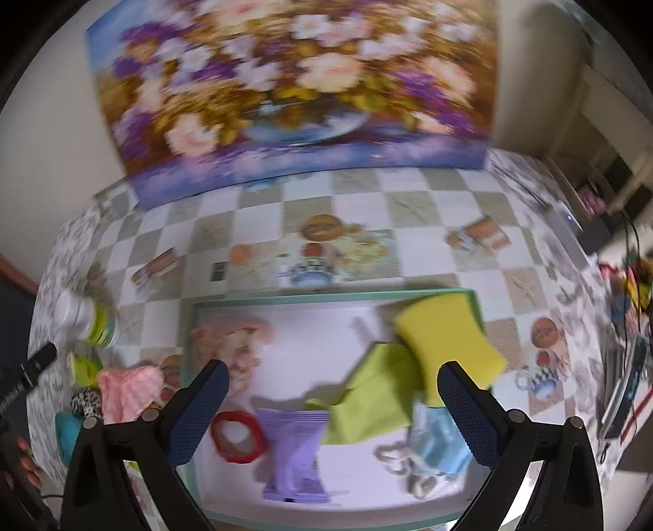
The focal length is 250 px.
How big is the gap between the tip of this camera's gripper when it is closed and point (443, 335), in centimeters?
11.1

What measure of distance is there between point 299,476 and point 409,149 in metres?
0.401

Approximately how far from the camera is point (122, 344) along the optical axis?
0.252 m

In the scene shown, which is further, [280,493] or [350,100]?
[350,100]

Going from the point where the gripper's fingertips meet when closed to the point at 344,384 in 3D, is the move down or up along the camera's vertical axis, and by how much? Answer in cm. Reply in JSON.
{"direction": "down", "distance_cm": 5.4}

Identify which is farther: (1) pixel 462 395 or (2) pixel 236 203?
(2) pixel 236 203

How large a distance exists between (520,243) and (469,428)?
0.309 metres

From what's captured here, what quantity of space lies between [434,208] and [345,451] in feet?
0.973

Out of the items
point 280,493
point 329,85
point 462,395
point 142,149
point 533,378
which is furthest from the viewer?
point 142,149

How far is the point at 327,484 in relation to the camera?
18.4 centimetres

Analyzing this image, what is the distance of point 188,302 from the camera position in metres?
0.269

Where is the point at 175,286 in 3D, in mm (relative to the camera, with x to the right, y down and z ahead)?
(-201, -2, 279)

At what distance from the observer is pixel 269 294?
26.4 centimetres

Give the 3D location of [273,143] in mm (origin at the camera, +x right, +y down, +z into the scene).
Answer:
(-78, -195, 292)

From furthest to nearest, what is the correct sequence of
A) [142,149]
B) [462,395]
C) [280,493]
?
[142,149] > [280,493] > [462,395]

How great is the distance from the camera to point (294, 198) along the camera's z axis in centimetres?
31.4

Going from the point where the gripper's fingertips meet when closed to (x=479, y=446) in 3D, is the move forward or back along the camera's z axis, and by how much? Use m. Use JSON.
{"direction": "back", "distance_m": 0.067}

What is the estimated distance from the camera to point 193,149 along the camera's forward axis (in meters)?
0.280

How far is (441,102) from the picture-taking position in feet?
0.800

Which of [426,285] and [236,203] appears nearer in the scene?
[426,285]

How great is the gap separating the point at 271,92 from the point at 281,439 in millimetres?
373

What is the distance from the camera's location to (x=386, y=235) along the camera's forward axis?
0.282 metres

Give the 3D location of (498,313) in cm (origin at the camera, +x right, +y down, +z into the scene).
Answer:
(19.0, 2.9, 23.8)

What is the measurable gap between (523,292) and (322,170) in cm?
31.7

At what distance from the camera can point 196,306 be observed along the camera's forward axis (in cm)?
24.3

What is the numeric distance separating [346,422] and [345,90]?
0.364 metres

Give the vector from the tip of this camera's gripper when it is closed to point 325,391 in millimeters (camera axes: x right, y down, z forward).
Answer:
(-6, 61, 91)
